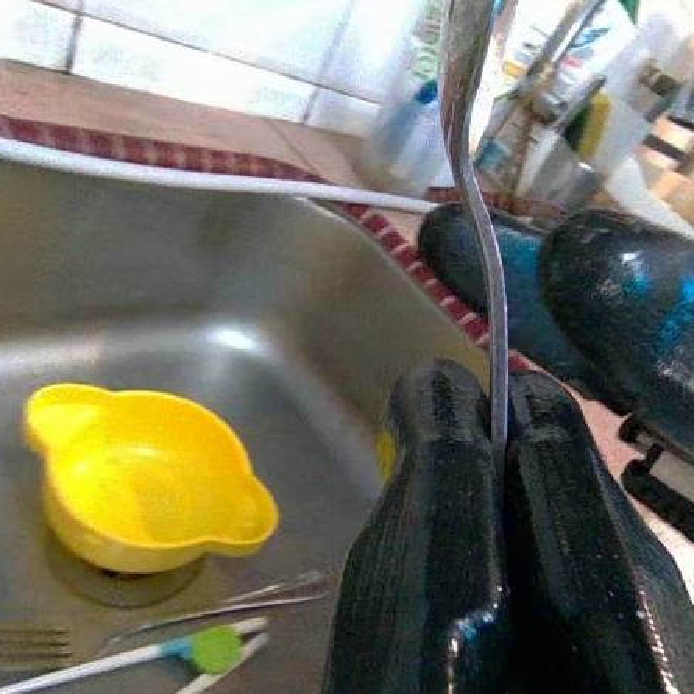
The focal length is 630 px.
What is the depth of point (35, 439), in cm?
32.4
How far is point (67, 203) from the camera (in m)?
0.342
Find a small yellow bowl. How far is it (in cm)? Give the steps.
Location: (145, 492)
Endpoints: (135, 390), (171, 570)
Span in the image = sqrt((171 - 135)^2 + (570 - 390)^2) = 184 px
Actual span: about 10.8 cm
Depth = focal length * actual span / span in the image = 630 * 10.8 / 184 = 37.0 cm
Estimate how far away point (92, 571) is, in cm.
34.2
